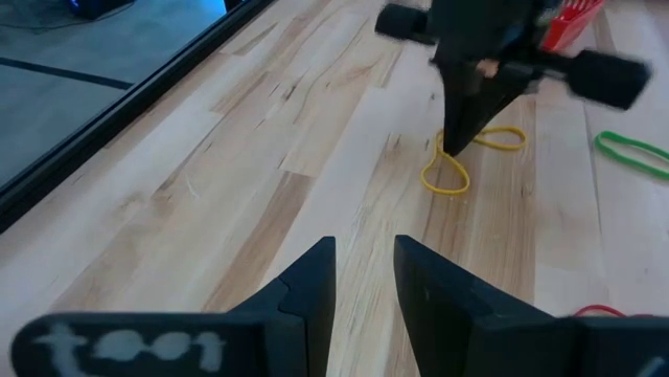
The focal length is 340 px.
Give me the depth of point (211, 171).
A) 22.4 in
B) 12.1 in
B)

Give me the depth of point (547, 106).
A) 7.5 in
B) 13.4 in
B)

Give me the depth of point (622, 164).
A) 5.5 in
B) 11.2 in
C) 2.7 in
B)

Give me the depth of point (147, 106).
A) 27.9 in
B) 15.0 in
B)

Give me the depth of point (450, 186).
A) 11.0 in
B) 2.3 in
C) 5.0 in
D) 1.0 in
A)

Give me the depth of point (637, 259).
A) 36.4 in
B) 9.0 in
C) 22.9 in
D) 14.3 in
B)

